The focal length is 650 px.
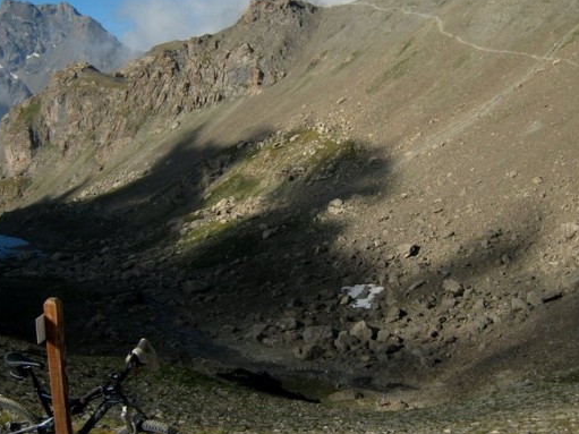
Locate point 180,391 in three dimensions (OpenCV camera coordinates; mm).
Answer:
(-4173, 6692, 25101)

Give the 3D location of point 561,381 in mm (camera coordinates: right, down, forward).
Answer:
(10505, 6345, 25230)

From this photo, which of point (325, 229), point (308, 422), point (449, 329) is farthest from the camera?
point (325, 229)

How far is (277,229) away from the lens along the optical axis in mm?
57866

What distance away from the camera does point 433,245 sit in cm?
4463

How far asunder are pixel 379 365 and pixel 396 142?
36589 millimetres

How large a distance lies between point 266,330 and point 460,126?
101 feet

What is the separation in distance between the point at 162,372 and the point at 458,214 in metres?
26.6

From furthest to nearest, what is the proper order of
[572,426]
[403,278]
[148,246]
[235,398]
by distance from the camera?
[148,246] > [403,278] > [235,398] > [572,426]

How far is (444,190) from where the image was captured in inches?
2039

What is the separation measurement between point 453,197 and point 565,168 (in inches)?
325

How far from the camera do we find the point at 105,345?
39070 mm

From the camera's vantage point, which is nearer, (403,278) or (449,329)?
(449,329)

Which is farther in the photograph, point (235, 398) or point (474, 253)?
point (474, 253)

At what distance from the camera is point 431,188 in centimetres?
5335

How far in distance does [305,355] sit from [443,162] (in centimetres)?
2654

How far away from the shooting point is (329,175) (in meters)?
68.6

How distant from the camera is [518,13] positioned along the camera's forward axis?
77.9 metres

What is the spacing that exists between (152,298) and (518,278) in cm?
2821

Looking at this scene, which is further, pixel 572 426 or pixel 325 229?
pixel 325 229

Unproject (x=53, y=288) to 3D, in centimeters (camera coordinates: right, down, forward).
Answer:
(-1876, 568, 5200)

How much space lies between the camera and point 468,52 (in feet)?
253

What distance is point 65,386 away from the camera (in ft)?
33.8
